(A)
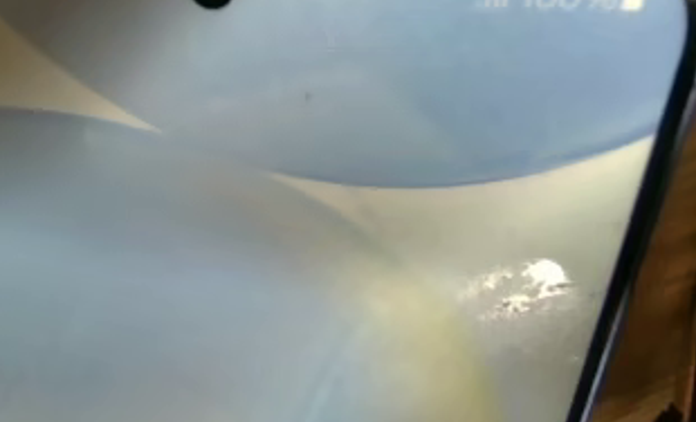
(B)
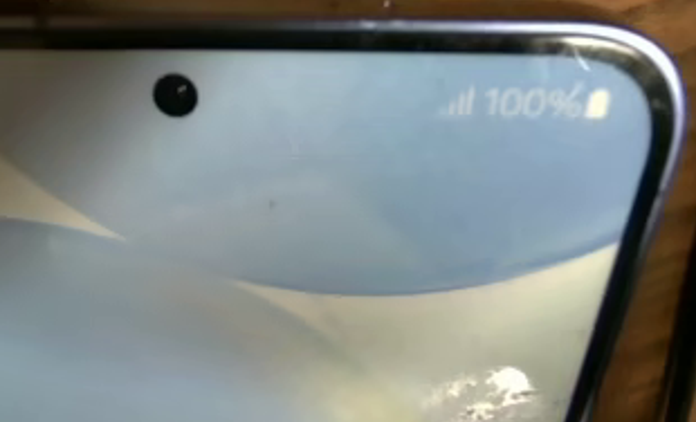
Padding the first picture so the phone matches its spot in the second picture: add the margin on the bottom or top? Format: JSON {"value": "top"}
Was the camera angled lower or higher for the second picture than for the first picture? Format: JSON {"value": "higher"}
